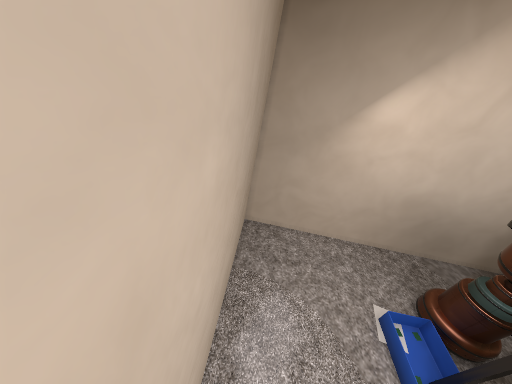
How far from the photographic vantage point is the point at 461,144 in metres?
1.611

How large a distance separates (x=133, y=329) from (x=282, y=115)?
1709 mm

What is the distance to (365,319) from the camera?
165.4 cm

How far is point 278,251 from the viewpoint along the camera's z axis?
2.083 metres

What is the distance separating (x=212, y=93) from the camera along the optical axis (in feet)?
0.920

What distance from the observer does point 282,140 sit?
178.7 cm

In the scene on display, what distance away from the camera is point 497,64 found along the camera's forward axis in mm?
1305

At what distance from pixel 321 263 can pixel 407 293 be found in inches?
34.14

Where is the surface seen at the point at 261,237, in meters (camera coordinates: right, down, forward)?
(0.063, 0.520, 2.203)

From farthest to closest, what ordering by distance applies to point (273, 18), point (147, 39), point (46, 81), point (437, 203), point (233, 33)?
point (437, 203)
point (273, 18)
point (233, 33)
point (147, 39)
point (46, 81)

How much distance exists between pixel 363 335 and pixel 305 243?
932mm

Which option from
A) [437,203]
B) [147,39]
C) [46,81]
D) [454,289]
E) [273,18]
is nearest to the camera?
[46,81]

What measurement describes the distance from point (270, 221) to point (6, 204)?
2.341m

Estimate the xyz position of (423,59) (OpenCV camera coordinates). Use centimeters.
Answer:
(116.4, -92.1, 134.0)

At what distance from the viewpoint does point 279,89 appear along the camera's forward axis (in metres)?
1.556

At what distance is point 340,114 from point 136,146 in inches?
69.61

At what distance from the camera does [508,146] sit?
1574mm

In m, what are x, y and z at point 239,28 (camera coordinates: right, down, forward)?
(-0.030, -0.296, 0.349)

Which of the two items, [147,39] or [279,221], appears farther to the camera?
[279,221]

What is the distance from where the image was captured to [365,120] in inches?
63.09

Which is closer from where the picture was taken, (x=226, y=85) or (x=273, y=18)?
(x=226, y=85)

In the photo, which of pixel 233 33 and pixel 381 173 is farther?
pixel 381 173

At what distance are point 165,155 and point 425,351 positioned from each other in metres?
2.347
